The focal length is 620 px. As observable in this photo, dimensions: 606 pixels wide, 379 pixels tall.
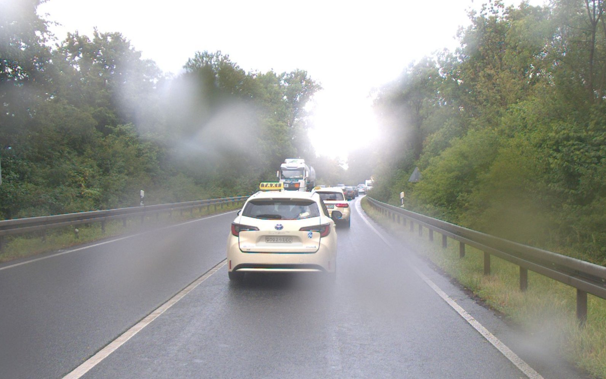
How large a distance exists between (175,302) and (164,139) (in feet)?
95.9

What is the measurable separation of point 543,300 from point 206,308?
14.0ft

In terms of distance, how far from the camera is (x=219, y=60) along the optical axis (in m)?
58.5

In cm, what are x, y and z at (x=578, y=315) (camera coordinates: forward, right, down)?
(671, 304, 132)

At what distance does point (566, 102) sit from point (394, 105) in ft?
110

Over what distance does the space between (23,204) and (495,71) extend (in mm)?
24279

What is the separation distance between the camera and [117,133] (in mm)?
34022

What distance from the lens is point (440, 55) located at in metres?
43.0

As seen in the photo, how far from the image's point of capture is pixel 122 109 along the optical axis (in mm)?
36519

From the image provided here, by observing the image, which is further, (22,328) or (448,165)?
(448,165)

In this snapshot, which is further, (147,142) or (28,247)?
(147,142)

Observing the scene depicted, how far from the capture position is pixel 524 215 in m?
17.0

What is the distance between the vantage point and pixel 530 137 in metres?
19.0

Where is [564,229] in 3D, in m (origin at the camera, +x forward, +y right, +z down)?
(14.49, 6.23, 0.91)

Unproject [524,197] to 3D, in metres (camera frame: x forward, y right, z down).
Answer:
(17.60, 6.40, 0.22)

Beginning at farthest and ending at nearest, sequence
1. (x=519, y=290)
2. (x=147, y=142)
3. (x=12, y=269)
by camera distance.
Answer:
(x=147, y=142), (x=12, y=269), (x=519, y=290)

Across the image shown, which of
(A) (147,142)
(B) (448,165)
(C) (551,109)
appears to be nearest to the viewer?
(C) (551,109)

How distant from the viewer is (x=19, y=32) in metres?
18.0

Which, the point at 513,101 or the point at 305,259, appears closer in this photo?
the point at 305,259

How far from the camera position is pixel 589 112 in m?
16.6

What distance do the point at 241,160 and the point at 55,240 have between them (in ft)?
162

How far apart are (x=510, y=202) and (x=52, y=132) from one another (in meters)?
20.0

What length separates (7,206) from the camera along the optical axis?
17.9 metres
